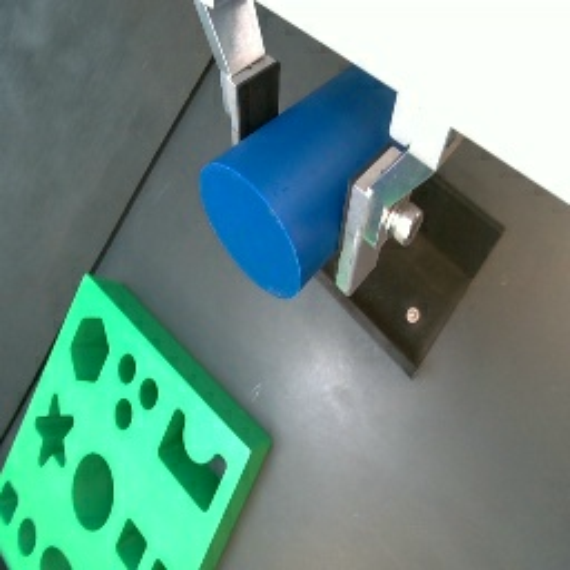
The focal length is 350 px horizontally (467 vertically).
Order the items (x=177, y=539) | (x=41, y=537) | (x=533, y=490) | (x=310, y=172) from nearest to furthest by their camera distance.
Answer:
(x=310, y=172), (x=533, y=490), (x=177, y=539), (x=41, y=537)

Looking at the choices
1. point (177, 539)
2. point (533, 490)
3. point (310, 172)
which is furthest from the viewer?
point (177, 539)

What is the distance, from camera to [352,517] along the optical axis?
293mm

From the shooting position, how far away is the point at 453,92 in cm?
6.9

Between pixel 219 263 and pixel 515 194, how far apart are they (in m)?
0.272

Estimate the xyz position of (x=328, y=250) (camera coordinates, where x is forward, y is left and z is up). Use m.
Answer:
(0.130, -0.019, 0.010)

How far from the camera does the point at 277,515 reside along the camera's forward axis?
31.5cm

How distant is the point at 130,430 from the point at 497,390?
31.4cm

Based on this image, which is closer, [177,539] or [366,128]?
[366,128]

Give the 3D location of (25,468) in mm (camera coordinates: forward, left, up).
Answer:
(359, 263, -142)

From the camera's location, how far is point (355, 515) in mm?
292

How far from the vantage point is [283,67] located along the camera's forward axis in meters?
0.369

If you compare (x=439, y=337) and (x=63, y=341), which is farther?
(x=63, y=341)

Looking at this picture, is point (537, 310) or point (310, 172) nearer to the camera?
point (310, 172)

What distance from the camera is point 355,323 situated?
312 millimetres

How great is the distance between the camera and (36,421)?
365 mm

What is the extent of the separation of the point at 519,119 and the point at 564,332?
26.3 cm

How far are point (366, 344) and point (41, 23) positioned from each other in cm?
38.9

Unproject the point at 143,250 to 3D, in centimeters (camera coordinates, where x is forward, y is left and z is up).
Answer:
(40.3, 15.6, 3.2)

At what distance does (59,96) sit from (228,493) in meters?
0.343

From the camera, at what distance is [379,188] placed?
108 millimetres

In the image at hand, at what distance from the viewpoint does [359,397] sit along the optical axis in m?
0.303

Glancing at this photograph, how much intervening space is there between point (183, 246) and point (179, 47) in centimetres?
16.4
